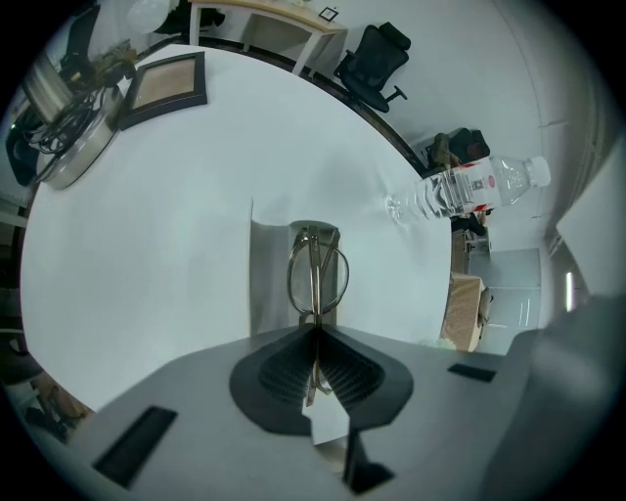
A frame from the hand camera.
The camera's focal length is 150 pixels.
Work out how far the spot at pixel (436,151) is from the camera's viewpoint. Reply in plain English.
Looking through the camera, the spot at pixel (436,151) is about 41.7 in away.
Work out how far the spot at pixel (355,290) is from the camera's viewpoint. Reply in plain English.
Looking through the camera, the spot at pixel (355,290) is about 7.4 in away.
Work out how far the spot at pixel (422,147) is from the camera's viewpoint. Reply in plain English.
Looking through the camera, the spot at pixel (422,147) is about 63.7 in away.
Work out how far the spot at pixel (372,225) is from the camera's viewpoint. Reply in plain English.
Looking through the camera, the spot at pixel (372,225) is about 8.2 in away.
